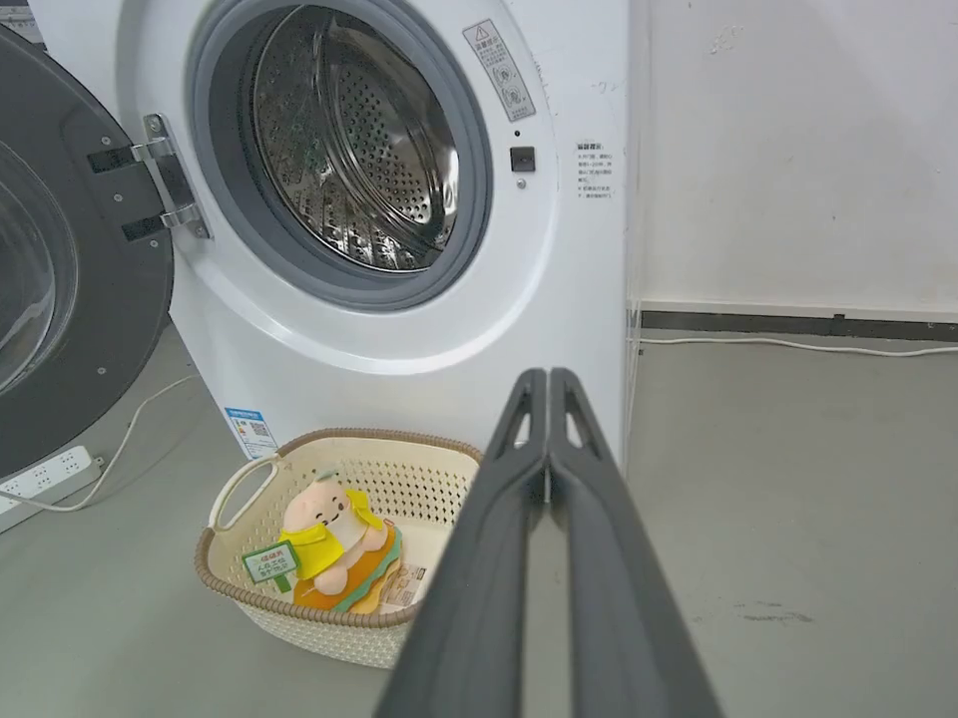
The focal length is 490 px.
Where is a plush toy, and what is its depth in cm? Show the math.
Pixel: (344, 541)
Endpoints: (282, 525), (386, 575)
Size in the image = sqrt((386 - 282)**2 + (575 - 525)**2) = 115 px
Physical size ~ 13.4 cm
Distance from the camera = focal length * physical size / size in the image = 490 * 13.4 / 115 = 57.1 cm
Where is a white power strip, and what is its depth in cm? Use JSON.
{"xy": [70, 477], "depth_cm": 81.3}
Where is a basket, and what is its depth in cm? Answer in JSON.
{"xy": [411, 470], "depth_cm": 65.3}
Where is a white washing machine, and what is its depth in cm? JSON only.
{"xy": [326, 207], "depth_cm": 69.1}
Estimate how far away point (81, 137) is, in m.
0.46
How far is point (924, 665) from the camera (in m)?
0.49
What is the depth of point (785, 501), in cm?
68.4
